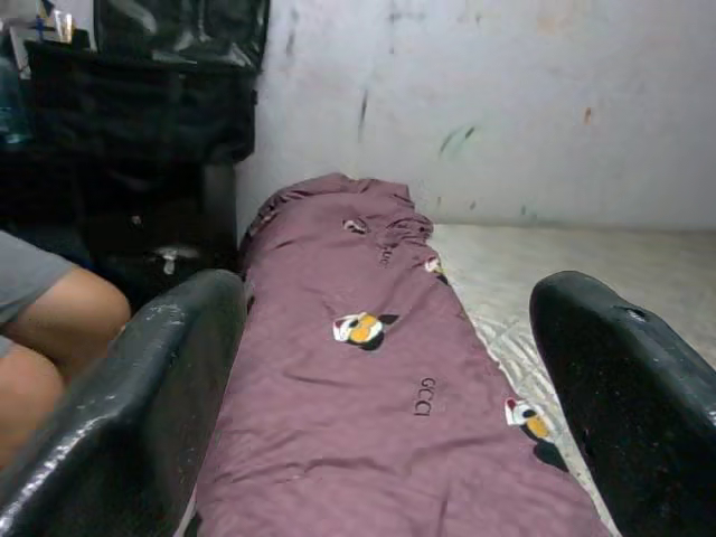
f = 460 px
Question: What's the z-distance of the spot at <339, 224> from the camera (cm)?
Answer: 124.2

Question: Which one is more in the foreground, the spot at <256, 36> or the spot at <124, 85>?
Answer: spot at <124, 85>

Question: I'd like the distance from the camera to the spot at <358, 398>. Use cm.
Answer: 67.5

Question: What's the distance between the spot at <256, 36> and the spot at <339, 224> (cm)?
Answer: 56.3

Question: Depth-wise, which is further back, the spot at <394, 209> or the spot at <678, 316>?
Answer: spot at <394, 209>

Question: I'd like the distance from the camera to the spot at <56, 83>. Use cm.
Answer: 91.8

